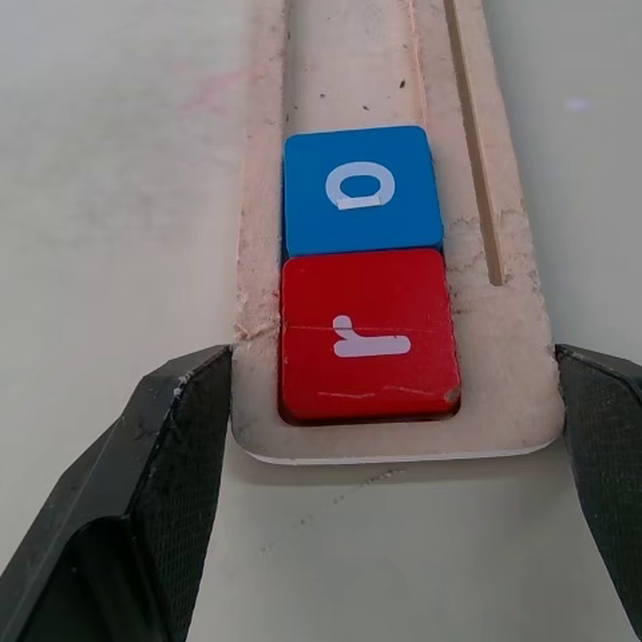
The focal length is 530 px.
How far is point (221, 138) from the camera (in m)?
0.13
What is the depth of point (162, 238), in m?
0.12
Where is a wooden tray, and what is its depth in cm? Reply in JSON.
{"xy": [357, 63], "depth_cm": 12.9}
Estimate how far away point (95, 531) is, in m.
0.06
